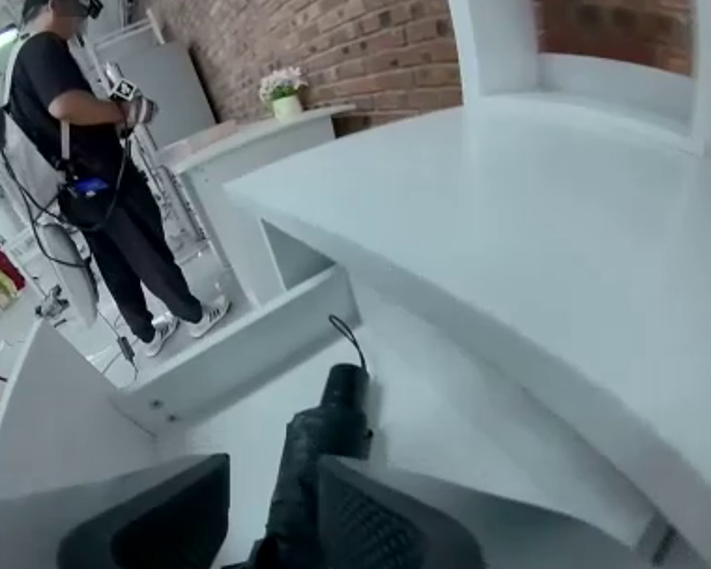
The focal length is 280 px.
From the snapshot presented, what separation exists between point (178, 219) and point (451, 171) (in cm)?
239.8

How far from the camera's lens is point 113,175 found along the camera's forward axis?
678 millimetres

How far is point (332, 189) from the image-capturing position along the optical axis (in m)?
0.177

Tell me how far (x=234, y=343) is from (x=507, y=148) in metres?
0.287

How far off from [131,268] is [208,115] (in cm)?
148.7

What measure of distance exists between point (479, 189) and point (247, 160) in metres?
0.776

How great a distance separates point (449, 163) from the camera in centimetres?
18.7

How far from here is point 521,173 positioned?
16.4 centimetres

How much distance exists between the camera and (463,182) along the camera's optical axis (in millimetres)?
159

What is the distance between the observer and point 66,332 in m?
1.420

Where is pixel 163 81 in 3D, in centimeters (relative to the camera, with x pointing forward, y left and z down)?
(146.8, 119.2, -146.9)

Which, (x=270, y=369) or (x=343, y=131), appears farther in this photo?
(x=343, y=131)

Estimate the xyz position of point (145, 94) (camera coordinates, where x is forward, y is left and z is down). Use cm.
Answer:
(141.2, 130.1, -136.2)

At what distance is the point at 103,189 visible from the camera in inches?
25.97

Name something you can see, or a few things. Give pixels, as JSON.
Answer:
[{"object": "black folded umbrella", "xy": [317, 425]}]

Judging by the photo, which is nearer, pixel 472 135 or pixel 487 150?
pixel 487 150

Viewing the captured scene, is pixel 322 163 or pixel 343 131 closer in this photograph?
pixel 322 163

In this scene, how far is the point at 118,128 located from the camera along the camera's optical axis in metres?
0.699
